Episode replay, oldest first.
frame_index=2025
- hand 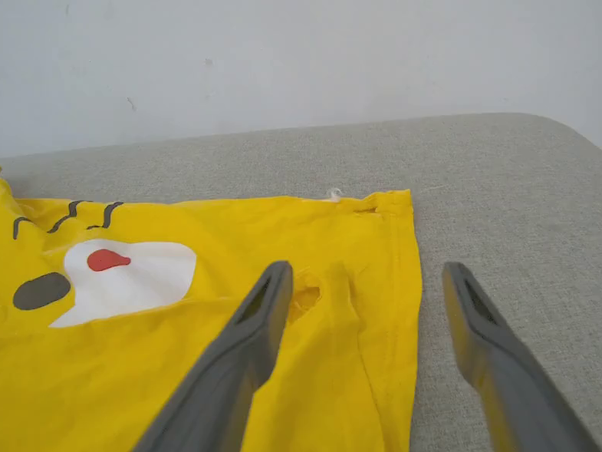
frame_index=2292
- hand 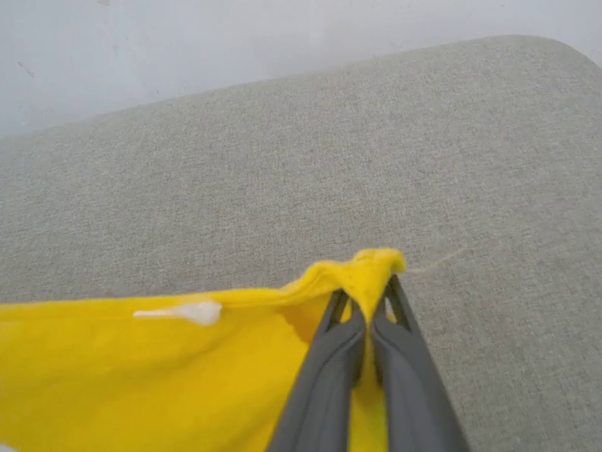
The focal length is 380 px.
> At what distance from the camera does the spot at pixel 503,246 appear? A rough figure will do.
0.20 m
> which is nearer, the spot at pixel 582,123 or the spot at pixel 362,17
the spot at pixel 582,123
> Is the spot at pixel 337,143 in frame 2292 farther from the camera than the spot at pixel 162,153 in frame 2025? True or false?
false
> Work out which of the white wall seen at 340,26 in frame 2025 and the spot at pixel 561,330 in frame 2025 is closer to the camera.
the spot at pixel 561,330 in frame 2025
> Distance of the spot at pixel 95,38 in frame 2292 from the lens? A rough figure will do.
0.44 m
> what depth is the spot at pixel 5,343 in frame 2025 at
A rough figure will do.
0.23 m
